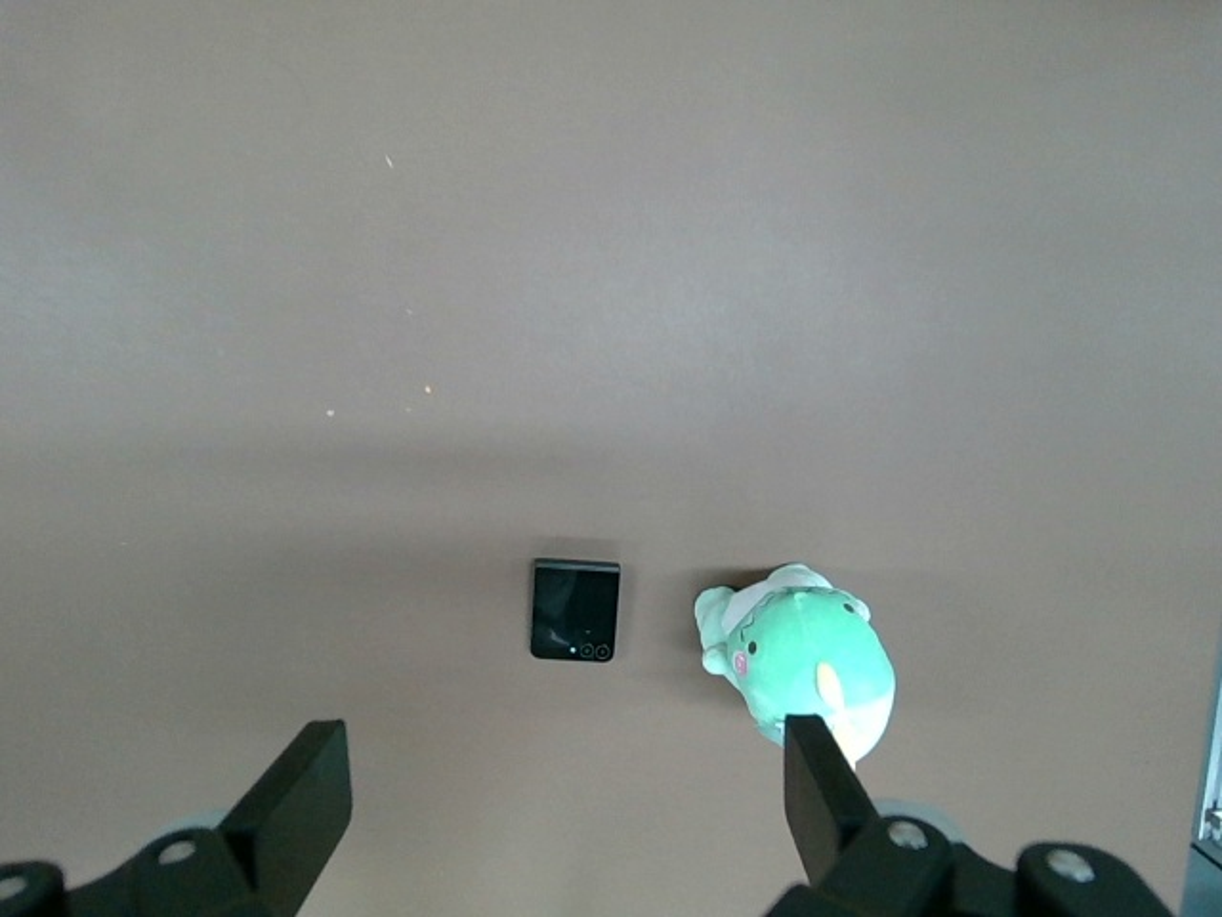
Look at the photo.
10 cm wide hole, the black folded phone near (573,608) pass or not yep
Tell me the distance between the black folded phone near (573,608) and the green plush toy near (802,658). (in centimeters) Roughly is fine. Close to 22 cm.
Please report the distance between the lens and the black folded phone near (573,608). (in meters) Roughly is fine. I'd say 0.61 m.
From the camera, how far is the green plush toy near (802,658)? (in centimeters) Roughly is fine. Looks like 45 cm.
